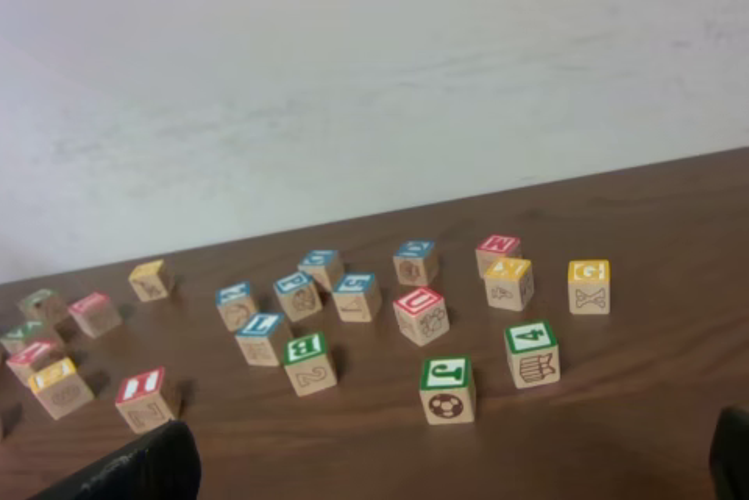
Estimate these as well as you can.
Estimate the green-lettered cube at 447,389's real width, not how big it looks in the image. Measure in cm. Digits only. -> 3.3
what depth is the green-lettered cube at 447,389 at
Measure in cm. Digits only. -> 30.6
